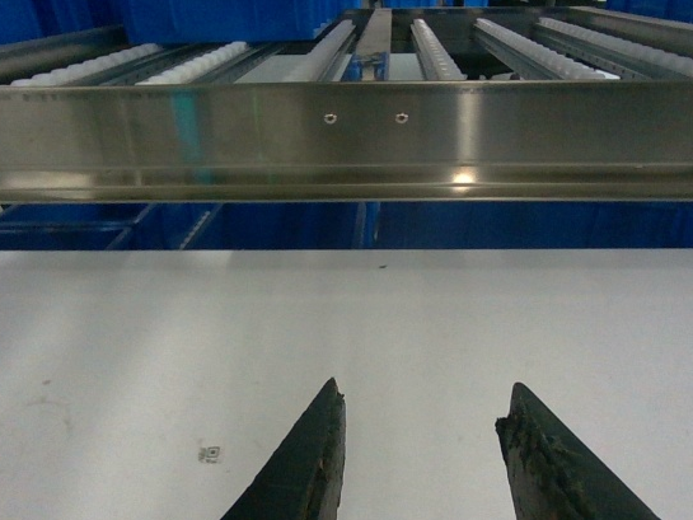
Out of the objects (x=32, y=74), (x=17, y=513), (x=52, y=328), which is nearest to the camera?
(x=17, y=513)

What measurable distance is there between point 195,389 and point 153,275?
16.4 cm

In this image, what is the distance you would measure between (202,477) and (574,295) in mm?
345

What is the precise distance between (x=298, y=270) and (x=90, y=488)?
0.820 feet

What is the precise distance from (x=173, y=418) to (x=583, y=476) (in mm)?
355

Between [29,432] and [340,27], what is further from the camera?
[340,27]

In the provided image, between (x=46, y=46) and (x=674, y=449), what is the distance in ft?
2.891

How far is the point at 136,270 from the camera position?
1.714 ft

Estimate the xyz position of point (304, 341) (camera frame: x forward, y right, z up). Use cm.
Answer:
(42.8, -3.5, -6.9)

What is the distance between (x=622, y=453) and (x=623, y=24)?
0.838 m

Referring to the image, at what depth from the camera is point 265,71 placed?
0.746m

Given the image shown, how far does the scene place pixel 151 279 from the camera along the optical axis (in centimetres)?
50.9

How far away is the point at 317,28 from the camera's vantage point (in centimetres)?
87.0

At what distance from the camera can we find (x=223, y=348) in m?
0.428

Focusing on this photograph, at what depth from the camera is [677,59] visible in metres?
0.654

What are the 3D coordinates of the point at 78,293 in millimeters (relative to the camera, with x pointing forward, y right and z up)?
(501, -256, -32)

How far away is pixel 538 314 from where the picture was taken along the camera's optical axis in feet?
1.432

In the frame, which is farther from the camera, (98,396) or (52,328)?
(52,328)

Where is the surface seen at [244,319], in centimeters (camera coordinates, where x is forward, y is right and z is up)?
(45.4, -8.9, -5.4)

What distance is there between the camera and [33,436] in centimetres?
37.2

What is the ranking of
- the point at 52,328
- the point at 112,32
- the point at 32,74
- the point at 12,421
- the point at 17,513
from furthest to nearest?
the point at 112,32 > the point at 32,74 > the point at 52,328 > the point at 12,421 > the point at 17,513

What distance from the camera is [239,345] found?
1.412 ft
